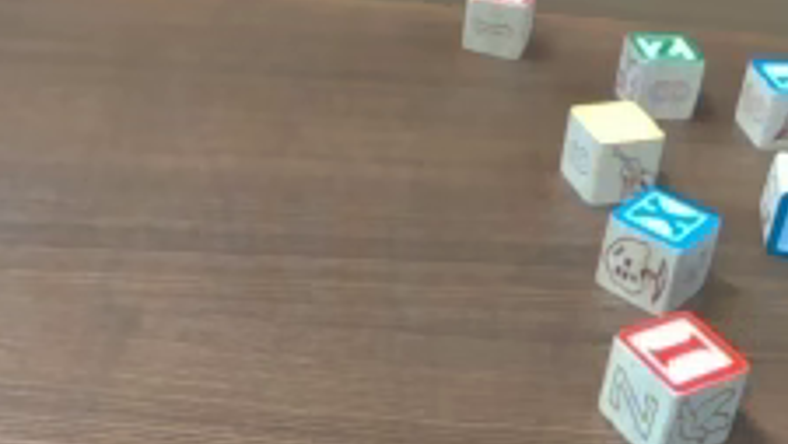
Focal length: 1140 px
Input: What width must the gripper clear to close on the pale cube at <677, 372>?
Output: The pale cube at <677, 372>: about 1.8 inches.
